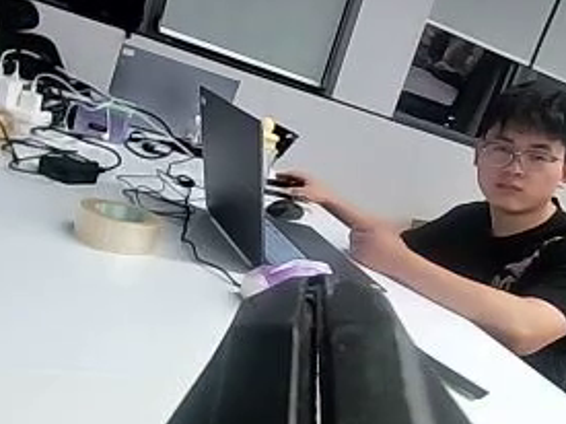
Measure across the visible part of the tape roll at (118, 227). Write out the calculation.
Real span ≈ 11.2 cm
Edge pixels: (75, 220), (160, 234)
Span in pixels = sqrt((160 - 75)^2 + (234 - 220)^2) = 86 px
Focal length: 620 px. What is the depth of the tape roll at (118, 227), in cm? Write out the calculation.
Depth = focal length * real span / span in pixels = 620 * 11.2 / 86 = 80.7 cm
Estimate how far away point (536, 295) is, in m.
1.088
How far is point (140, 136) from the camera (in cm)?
149.9
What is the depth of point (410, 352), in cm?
7.5
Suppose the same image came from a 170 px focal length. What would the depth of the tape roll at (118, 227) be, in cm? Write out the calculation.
Depth = focal length * real span / span in pixels = 170 * 11.2 / 86 = 22.1 cm
